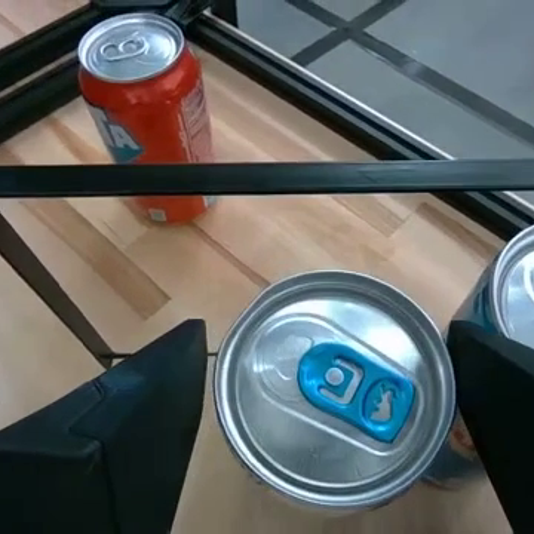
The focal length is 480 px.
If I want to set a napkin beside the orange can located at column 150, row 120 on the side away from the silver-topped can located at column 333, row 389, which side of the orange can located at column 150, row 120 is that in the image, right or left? Left
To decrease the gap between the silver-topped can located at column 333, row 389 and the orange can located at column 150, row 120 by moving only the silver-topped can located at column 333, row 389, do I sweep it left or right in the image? Left
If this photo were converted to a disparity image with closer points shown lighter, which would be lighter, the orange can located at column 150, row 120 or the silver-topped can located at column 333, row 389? The silver-topped can
